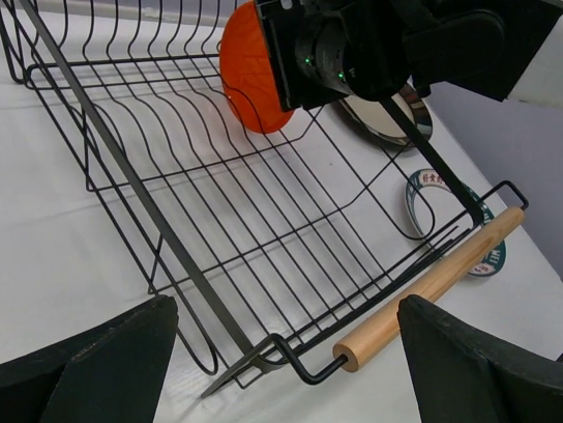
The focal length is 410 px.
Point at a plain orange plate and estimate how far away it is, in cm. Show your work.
Pixel: (248, 82)
Opposite edges: (229, 19), (269, 131)
Span in pixels = √((269 − 229)² + (131 − 19)²) = 119 px
Actual span ≈ 15.0 cm
Distance = focal length × actual span ÷ span in pixels = 410 × 15.0 ÷ 119 = 51.7 cm
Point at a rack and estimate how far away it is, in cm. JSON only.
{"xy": [277, 235], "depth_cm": 48.3}
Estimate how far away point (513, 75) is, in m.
0.247
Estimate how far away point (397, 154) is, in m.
0.665
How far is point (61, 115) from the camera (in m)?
0.428
